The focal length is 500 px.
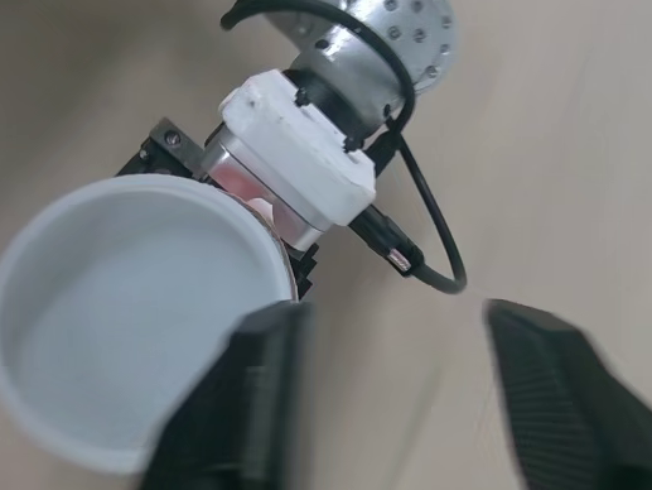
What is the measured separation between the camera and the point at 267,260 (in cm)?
11.7

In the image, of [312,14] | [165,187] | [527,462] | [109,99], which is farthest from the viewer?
[109,99]

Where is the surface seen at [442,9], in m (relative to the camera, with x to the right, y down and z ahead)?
(0.049, -0.099, 0.208)

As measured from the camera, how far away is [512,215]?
14.34 inches

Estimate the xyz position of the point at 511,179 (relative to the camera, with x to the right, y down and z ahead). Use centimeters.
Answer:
(14.0, -4.9, 36.7)

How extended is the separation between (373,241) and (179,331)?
0.287 ft

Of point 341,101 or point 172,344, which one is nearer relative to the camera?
point 172,344

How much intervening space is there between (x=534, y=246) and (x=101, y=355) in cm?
33.4

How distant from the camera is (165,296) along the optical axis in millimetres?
116

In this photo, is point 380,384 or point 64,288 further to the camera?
point 380,384

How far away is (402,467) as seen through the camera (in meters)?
0.311

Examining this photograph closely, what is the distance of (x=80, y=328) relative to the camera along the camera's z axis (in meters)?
0.109

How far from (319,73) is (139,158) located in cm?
7.7

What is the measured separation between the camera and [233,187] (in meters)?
0.137

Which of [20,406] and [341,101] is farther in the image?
[341,101]

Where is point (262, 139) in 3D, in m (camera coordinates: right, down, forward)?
(-0.016, -0.028, 0.132)

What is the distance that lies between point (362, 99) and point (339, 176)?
0.251 ft

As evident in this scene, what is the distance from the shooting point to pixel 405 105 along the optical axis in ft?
0.690

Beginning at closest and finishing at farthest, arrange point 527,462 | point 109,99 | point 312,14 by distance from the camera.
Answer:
1. point 527,462
2. point 312,14
3. point 109,99

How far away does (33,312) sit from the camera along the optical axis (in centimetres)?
10.5

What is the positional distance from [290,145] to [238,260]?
0.113ft

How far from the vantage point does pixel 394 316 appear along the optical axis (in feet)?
1.036
